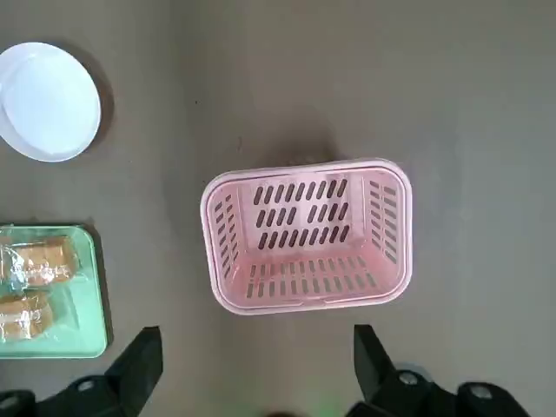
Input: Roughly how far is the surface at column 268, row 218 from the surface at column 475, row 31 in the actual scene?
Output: Around 0.449 m.
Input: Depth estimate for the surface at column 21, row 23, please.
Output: 0.531 m, roughly.
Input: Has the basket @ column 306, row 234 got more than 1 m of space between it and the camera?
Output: No.
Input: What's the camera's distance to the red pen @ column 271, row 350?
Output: I can't answer that: there isn't a red pen in the photo.
